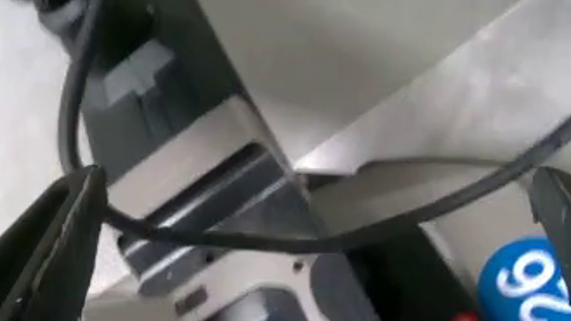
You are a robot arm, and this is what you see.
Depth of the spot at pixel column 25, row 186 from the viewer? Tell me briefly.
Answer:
The depth of the spot at pixel column 25, row 186 is 0.74 meters.
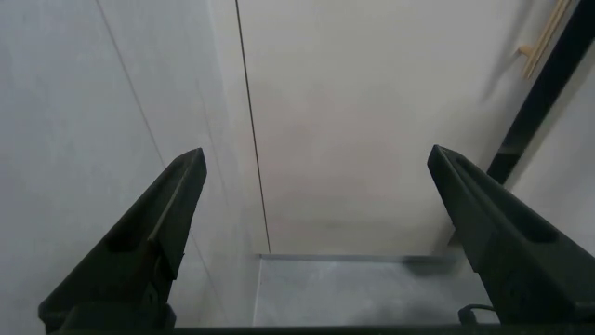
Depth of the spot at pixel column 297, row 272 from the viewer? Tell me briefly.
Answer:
The depth of the spot at pixel column 297, row 272 is 0.71 meters.
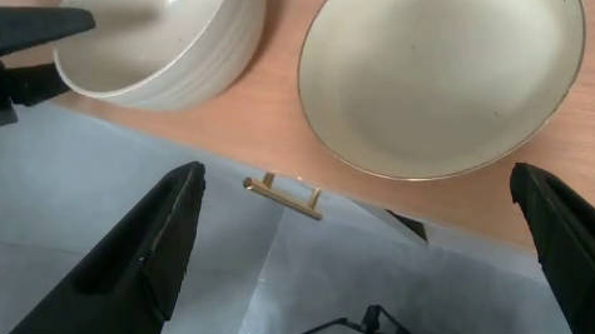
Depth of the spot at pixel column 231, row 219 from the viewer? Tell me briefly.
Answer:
The depth of the spot at pixel column 231, row 219 is 0.94 meters.
